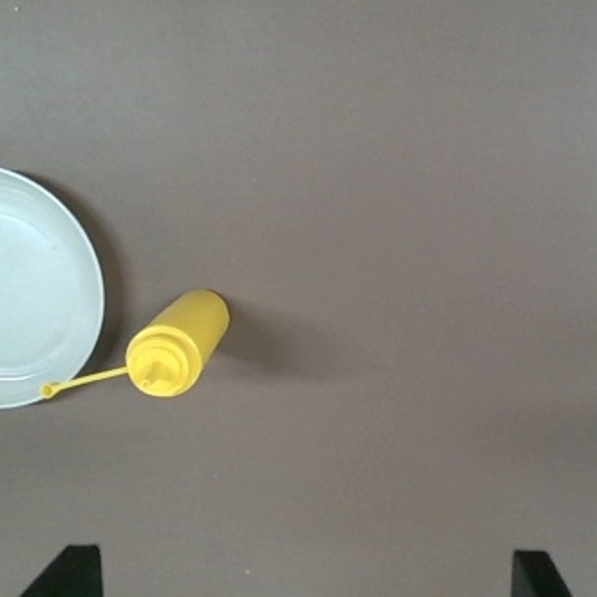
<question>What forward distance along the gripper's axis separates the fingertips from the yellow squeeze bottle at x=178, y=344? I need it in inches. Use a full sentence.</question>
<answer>The forward distance from the fingertips along the gripper's pointing direction to the yellow squeeze bottle at x=178, y=344 is 10.8 inches.</answer>
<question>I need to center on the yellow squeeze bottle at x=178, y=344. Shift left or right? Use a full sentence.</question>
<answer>With the gripper as reference, the yellow squeeze bottle at x=178, y=344 sits to the left.</answer>
